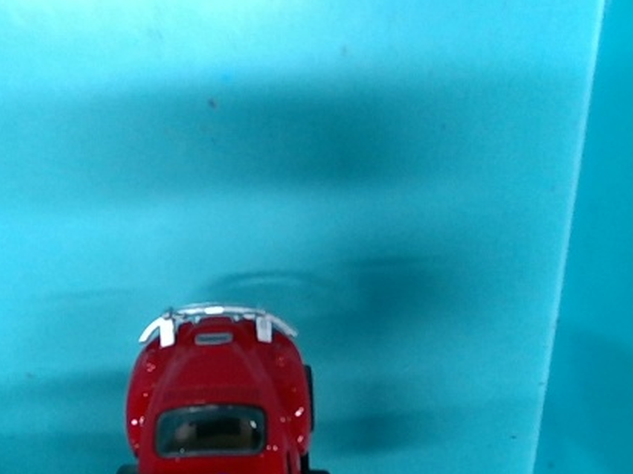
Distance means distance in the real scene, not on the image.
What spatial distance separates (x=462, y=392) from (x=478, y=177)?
0.076 meters

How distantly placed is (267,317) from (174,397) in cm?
3.7

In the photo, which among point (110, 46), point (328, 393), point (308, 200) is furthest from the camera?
point (328, 393)

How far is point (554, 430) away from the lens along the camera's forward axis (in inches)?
8.13

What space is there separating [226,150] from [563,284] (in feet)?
0.383

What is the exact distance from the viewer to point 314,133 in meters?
0.175

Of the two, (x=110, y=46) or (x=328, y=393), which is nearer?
(x=110, y=46)

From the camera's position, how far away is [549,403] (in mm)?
209

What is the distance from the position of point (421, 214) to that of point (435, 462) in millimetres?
95

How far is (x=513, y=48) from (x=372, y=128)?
0.145 ft

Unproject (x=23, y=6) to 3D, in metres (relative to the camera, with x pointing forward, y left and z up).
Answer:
(0.155, 0.078, 0.061)

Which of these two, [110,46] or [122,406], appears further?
[122,406]

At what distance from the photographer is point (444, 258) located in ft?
0.628

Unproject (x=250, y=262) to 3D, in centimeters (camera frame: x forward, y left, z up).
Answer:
(18.4, 2.1, -0.8)

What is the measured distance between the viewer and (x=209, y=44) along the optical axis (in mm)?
164

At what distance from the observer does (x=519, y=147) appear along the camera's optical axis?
0.602ft

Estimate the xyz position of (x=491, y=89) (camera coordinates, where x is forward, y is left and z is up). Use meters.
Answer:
(0.177, -0.050, 0.042)

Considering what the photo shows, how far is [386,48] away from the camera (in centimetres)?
17.0

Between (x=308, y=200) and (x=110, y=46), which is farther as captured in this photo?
(x=308, y=200)

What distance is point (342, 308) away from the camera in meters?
0.193

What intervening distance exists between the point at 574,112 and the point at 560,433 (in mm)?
106

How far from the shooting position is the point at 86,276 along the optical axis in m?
0.178

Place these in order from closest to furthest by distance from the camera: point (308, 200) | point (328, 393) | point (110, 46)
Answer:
point (110, 46) < point (308, 200) < point (328, 393)
